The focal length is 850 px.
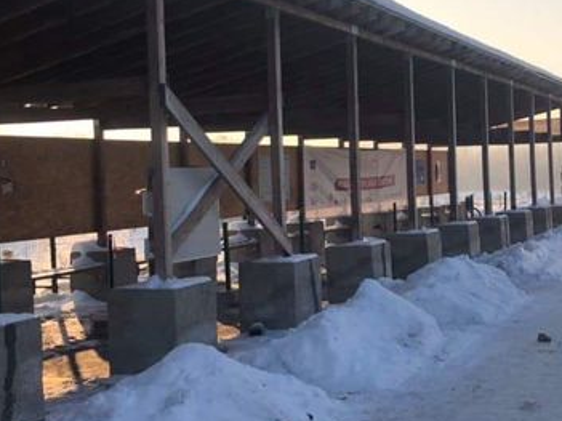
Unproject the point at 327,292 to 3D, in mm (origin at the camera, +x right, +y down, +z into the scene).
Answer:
(713, 1231, 12862)

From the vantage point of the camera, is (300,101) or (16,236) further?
(300,101)

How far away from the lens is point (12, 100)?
11553mm

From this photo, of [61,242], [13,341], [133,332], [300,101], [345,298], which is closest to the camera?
[13,341]

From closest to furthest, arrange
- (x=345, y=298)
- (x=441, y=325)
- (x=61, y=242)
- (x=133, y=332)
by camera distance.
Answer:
(x=133, y=332), (x=441, y=325), (x=345, y=298), (x=61, y=242)

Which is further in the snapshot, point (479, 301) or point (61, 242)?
point (61, 242)

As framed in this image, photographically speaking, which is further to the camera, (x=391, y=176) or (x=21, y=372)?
(x=391, y=176)

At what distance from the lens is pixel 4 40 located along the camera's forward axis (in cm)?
1020

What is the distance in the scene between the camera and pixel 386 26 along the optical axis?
1263 centimetres

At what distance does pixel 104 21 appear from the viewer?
10131 millimetres

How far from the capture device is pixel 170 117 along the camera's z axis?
887 centimetres

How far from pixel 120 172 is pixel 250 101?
467cm

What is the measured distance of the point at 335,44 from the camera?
43.9 feet

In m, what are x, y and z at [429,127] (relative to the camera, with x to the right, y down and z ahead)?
(3.59, -2.01, 20.16)

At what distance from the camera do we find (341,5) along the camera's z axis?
36.4ft

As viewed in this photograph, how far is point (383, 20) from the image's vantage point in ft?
40.6

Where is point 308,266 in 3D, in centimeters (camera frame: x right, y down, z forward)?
(35, 69, 1050)

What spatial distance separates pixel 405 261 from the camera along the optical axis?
1377 cm

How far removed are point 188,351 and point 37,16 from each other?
15.7ft

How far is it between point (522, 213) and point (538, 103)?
644cm

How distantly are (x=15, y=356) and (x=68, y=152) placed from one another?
8333 millimetres

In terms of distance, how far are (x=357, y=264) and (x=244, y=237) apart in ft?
17.8

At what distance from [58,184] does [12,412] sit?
8211 millimetres
